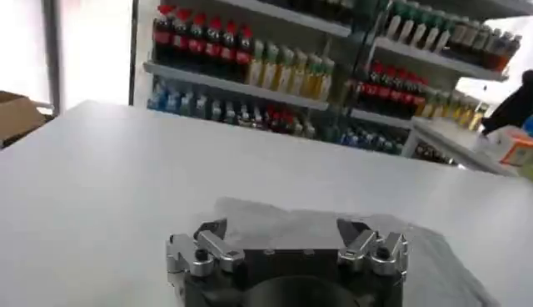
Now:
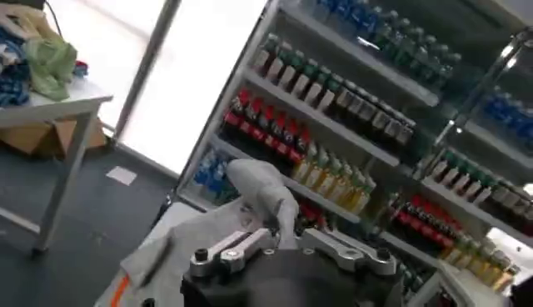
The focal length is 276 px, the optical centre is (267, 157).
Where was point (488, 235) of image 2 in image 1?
[457, 86]
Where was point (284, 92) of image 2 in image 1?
out of view
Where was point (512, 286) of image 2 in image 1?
[484, 120]
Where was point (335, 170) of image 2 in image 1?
[289, 61]
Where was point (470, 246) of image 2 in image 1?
[440, 98]
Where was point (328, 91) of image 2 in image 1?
out of view
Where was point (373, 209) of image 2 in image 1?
[337, 90]
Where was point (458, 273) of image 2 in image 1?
[435, 124]
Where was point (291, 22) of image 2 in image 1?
out of view
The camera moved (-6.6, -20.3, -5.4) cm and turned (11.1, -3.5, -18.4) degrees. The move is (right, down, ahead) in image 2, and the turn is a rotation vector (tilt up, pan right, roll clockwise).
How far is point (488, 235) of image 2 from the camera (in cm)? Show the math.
Same point in image 1: (457, 86)
Lens distortion: small
Corrected for the turn = (457, 86) rotated by (-11.1, 3.5, 18.4) degrees = (486, 206)
Disparity in y = 206 - 235 = -29 px
Pixels from centre = 206 - 157 = 49 px
Depth = (focal length × move down - pixels from centre × move ahead) / disparity = (276 × (-20.3) - 49 × (-5.4)) / (-29) = (-5602.8 - (-264.6)) / (-29) = -5338.2 / (-29) = 184.1 cm
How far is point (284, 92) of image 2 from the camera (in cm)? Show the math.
Same point in image 1: out of view, so can't triangulate
Depth ≈ 131.6 cm
